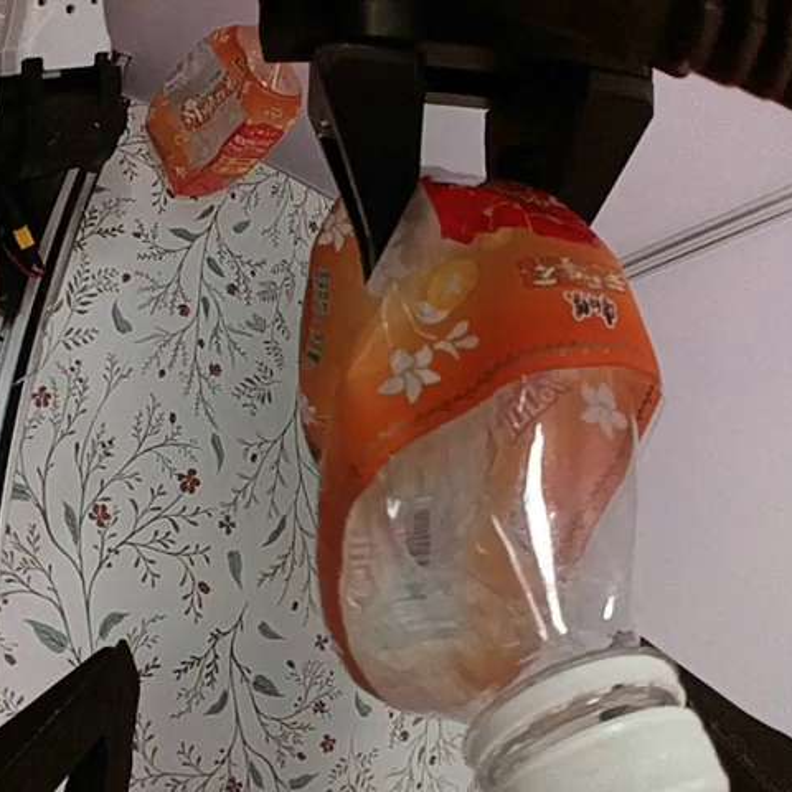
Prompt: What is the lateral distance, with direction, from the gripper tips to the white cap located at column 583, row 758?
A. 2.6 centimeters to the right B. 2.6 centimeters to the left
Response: A. 2.6 centimeters to the right

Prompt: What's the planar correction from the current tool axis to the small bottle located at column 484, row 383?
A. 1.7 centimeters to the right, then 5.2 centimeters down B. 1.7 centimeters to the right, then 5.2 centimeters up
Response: B. 1.7 centimeters to the right, then 5.2 centimeters up

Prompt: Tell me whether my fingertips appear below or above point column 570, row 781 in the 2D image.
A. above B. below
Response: A. above

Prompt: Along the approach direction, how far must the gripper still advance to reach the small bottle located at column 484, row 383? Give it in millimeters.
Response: 15 millimeters

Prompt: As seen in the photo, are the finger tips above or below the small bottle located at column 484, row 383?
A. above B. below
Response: B. below

